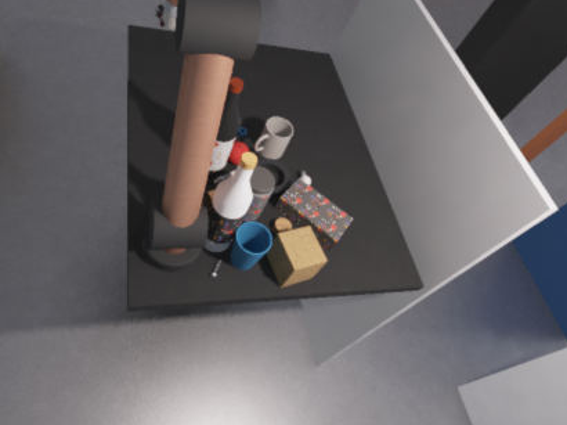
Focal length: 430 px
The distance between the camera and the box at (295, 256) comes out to 38 inches.
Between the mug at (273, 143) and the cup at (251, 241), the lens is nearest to the cup.
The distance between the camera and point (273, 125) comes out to 48 inches.
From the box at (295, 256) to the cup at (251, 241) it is 5 inches.
